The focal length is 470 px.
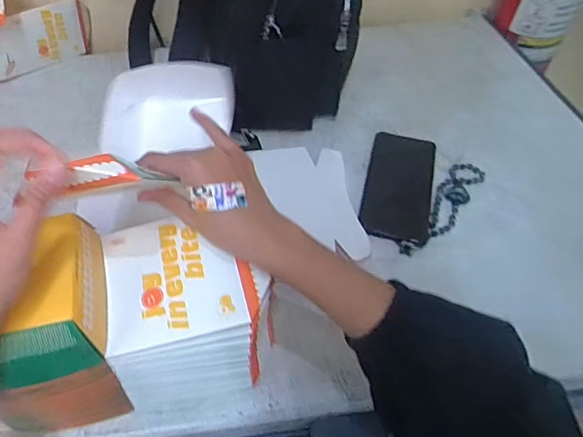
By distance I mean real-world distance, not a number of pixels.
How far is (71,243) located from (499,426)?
1.099 feet

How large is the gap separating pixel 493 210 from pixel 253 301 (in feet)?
1.159

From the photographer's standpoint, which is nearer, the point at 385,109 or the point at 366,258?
the point at 366,258

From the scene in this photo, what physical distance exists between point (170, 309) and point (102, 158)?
12.5 centimetres

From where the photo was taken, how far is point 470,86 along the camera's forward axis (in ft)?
2.372

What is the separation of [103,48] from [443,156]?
567 mm

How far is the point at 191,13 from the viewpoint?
60.1 centimetres

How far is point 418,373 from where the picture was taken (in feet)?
1.262

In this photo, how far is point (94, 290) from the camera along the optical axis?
0.333 m

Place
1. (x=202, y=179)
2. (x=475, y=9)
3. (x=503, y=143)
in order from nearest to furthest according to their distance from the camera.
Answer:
(x=202, y=179)
(x=503, y=143)
(x=475, y=9)

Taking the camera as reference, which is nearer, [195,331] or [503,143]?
[195,331]

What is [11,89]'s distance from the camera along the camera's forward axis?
670mm

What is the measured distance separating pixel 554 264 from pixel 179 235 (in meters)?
0.419

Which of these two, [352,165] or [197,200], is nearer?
[197,200]

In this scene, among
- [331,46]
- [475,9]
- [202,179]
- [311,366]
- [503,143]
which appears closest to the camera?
[202,179]

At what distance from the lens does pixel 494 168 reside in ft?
2.029

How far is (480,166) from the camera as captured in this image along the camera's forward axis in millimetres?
622

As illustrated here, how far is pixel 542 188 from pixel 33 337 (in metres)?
0.570

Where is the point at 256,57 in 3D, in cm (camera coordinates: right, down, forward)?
(-4.4, -19.7, 56.0)

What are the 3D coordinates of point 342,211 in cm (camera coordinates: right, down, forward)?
(5.5, -1.0, 55.1)

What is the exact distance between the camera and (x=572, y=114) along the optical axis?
27.77 inches

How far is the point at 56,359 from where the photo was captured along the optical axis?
0.999 ft

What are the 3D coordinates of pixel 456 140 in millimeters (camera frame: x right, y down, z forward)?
(217, -107, 670)
